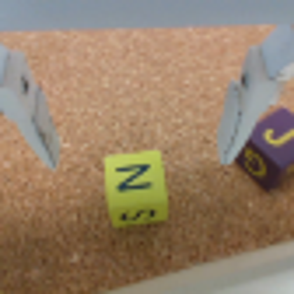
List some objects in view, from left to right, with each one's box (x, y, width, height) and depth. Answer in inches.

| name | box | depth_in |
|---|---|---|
| yellow letter cube | [105, 150, 63, 78] | 8.4 |
| purple letter cube | [238, 108, 56, 81] | 8.8 |

